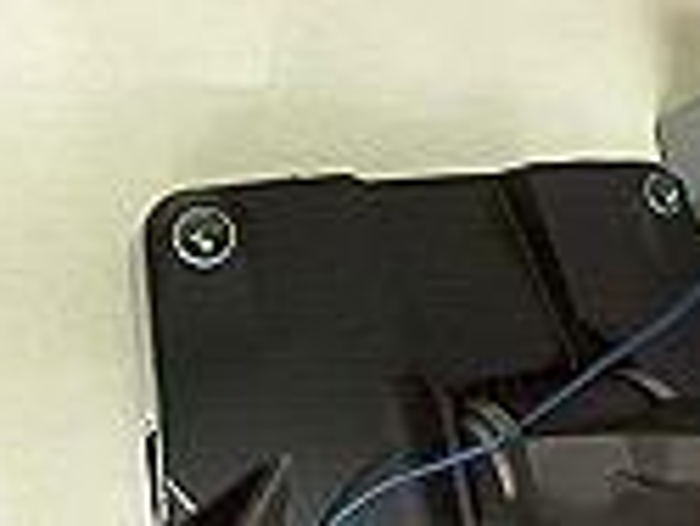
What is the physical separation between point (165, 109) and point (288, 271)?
1.466ft

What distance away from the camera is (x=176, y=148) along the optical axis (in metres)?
0.761

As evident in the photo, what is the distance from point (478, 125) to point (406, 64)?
17.3 centimetres

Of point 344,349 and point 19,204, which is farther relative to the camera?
point 19,204

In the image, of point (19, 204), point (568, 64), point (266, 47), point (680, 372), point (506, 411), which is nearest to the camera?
point (506, 411)

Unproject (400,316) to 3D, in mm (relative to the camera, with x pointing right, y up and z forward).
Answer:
(47, -49, 471)

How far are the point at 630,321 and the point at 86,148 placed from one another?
0.735 metres

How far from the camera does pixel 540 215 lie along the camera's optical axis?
56.2cm

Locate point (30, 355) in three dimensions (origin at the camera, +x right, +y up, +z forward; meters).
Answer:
(-0.406, -0.118, 0.652)

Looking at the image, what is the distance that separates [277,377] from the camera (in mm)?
436

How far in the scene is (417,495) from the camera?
40.5 cm

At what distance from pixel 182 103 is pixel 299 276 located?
0.457 meters

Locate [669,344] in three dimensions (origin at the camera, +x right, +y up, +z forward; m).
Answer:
(0.347, -0.089, 0.547)

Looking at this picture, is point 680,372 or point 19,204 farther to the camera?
point 19,204

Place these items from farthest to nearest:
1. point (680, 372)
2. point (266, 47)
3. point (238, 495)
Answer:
1. point (266, 47)
2. point (680, 372)
3. point (238, 495)

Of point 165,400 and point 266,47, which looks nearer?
point 165,400

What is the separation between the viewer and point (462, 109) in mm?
928

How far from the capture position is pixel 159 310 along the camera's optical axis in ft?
1.424

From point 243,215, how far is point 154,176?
33.9cm

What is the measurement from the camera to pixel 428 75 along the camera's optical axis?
0.925 meters

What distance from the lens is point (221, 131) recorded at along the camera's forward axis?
2.586 feet

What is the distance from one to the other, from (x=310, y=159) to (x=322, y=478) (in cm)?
53.6

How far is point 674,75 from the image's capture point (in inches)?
43.11
